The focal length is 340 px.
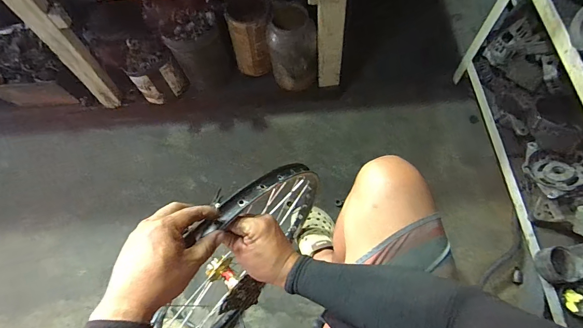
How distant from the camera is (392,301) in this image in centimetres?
41.3

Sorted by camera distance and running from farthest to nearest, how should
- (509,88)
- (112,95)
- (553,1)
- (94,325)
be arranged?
(112,95), (509,88), (553,1), (94,325)

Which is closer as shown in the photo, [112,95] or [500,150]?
[500,150]

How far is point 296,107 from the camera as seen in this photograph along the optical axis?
1.159m

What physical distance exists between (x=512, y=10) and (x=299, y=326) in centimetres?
104.8

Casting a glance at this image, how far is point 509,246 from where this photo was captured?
93.0 centimetres

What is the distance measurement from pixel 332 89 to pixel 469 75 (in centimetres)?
44.8

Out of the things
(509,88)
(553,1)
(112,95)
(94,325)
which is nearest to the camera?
(94,325)

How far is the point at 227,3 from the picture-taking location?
100.3 cm

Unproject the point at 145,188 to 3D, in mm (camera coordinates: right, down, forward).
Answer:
(-479, 80, 1126)

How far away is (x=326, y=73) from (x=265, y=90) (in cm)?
21.5

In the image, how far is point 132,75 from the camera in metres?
1.019

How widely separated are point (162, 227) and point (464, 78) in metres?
1.116

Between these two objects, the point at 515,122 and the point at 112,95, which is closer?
the point at 515,122

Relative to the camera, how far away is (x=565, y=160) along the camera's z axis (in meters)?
0.832

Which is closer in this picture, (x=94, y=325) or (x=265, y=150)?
(x=94, y=325)

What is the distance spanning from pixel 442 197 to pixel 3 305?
135.3cm

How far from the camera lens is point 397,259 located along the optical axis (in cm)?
48.4

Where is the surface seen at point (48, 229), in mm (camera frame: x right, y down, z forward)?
(-764, 207, 1081)

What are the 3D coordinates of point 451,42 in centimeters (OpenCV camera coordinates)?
(61.7, -46.8, 129.7)

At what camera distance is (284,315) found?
3.085 ft

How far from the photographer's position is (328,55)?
100.2cm

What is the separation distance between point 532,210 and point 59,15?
1.287 m
